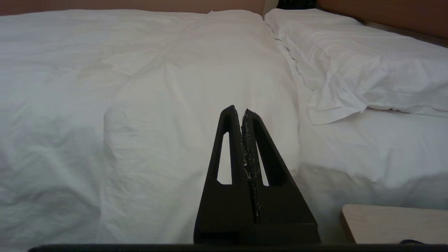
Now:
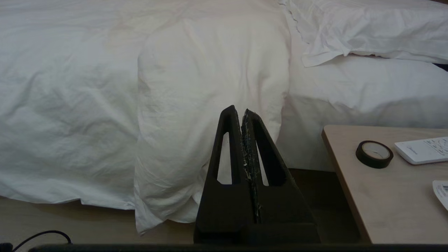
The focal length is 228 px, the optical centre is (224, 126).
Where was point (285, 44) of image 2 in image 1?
[292, 103]
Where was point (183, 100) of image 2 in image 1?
[159, 178]
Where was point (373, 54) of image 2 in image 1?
[391, 109]
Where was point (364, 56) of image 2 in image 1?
[381, 110]
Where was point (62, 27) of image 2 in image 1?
[25, 65]
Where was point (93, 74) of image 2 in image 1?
[50, 130]
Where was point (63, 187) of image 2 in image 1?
out of view
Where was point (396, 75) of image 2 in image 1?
[424, 139]
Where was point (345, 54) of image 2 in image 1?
[361, 111]
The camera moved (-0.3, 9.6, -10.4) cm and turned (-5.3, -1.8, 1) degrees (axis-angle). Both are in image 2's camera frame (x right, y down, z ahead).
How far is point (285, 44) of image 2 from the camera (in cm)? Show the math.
Match in image 1: (292, 103)
Lens distortion: small
Corrected for the turn = (292, 103) rotated by (5.3, 1.8, -1) degrees = (300, 80)
Shift in y = 80 − 44 = 36 px
Pixels from centre = 80 − 126 = -46 px
Depth = (focal length × move down − pixels from centre × move ahead) / shift = (228 × 9.6 − (-46) × (-10.4)) / 36 = (2188.8 − 478.4) / 36 = 1710.4 / 36 = 47.5 cm
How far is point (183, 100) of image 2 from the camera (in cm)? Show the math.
Match in image 1: (159, 178)
Lens distortion: small
Corrected for the turn = (159, 178) rotated by (5.3, 1.8, -1) degrees = (168, 157)
Shift in y = 157 − 100 = 57 px
Pixels from centre = 157 − 126 = 31 px
Depth = (focal length × move down − pixels from centre × move ahead) / shift = (228 × 9.6 − 31 × (-10.4)) / 57 = (2188.8 − (-322.4)) / 57 = 2511.2 / 57 = 44.1 cm
